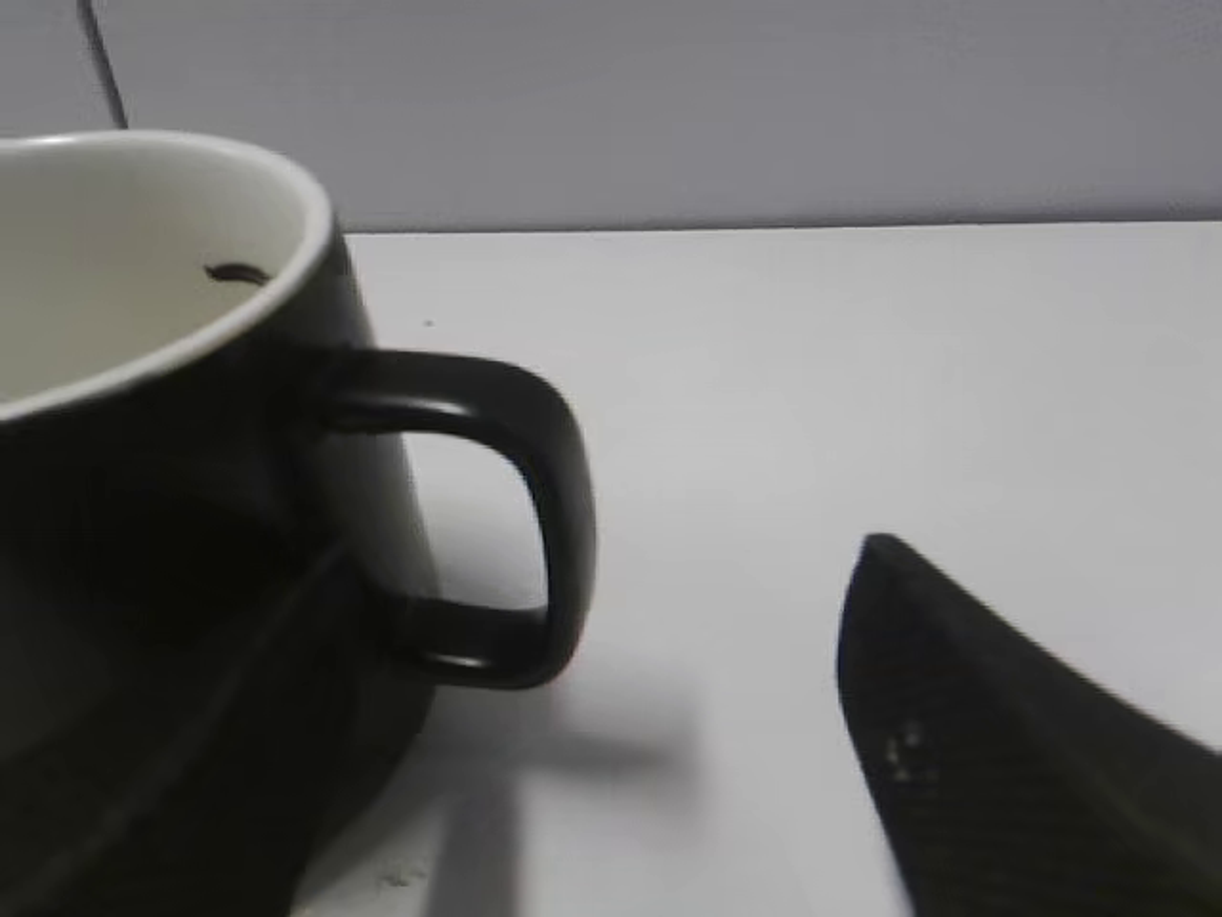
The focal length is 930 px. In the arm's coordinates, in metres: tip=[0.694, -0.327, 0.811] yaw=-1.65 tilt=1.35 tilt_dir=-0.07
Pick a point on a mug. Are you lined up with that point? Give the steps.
Mug: pixel (172, 516)
Spot straight below the gripper: (613, 797)
Gap right in the image ≈ -0.045 m
Gap up in the image ≈ -0.008 m, after correcting for the viewing angle (in raw pixels, the point is above the landing spot)
Image right, in the arm's axes = (cos(yaw), sin(yaw)) = (cos(-1.65), sin(-1.65)) = (-0.079, -0.997)
Image up, in the arm's axes = (-sin(yaw), cos(yaw)) = (0.997, -0.079)
Move = gap right * image right + gap up * image up = -0.045 * (-0.079, -0.997) + (-0.008) * (0.997, -0.079) = (-0.004, 0.045) m
Target = tip + move = (0.694, -0.327) + (-0.004, 0.045) = (0.690, -0.282) m
Distance to move = sqrt((-0.004)^2 + 0.045^2) = 0.045 m
Lined up (within 0.02 m)? 0.045 >= 0.02, so no
